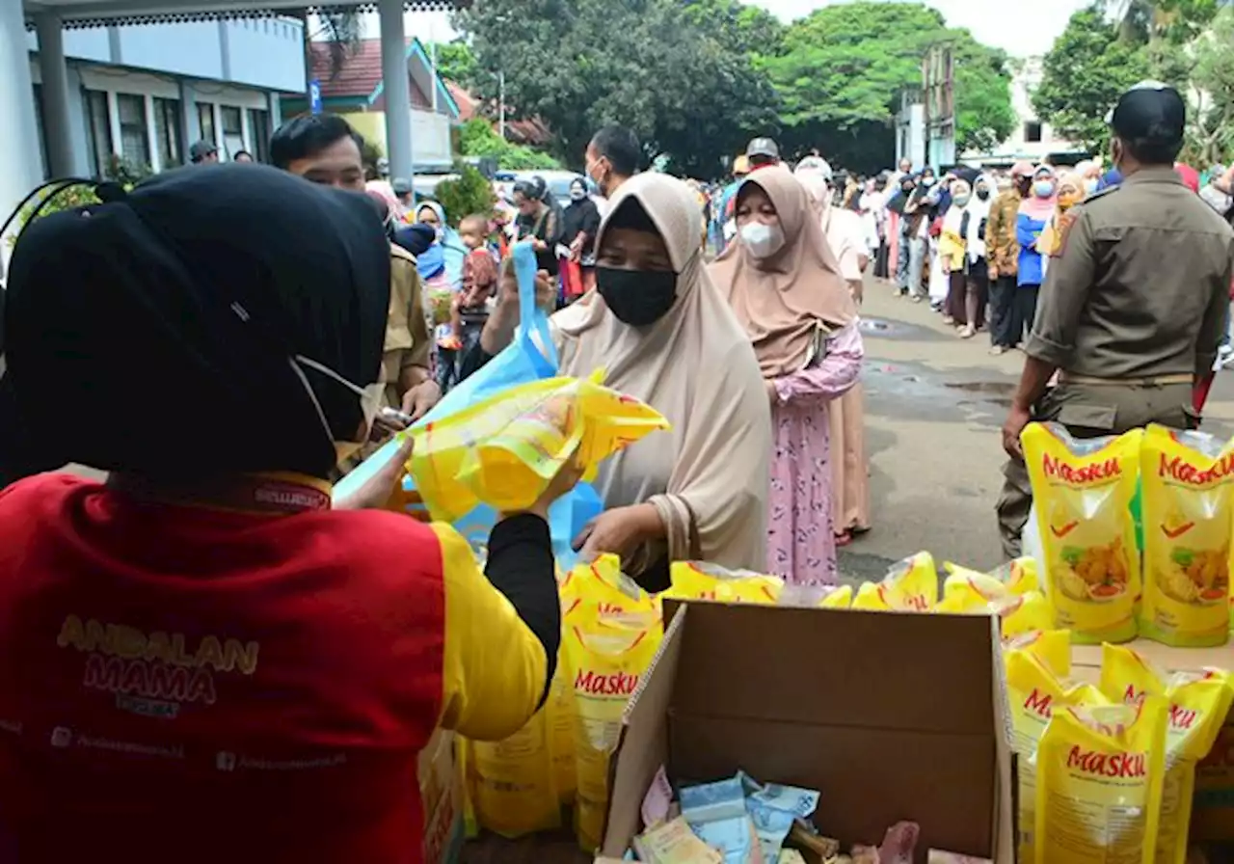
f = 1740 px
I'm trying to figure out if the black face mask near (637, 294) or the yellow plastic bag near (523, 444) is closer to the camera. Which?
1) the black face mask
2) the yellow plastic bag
2
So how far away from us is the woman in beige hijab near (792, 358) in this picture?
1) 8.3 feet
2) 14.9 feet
2
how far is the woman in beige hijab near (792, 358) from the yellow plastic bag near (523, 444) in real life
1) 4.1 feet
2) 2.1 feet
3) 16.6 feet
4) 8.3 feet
4
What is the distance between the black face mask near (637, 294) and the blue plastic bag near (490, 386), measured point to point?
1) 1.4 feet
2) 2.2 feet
1
